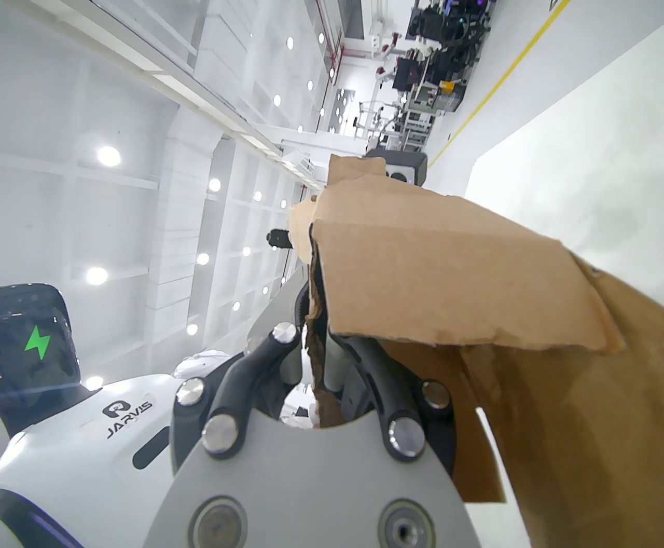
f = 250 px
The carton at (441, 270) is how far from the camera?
0.08 meters
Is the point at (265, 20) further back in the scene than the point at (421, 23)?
Yes
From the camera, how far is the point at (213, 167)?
4.76 meters
